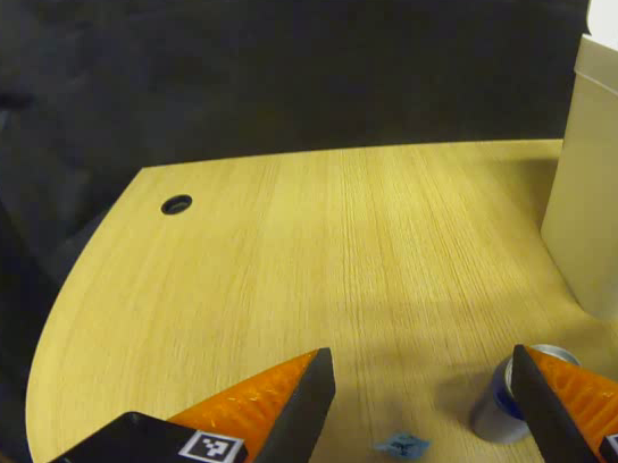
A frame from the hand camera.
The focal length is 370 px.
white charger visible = No.
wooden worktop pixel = (330, 260)
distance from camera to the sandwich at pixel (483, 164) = Not visible.
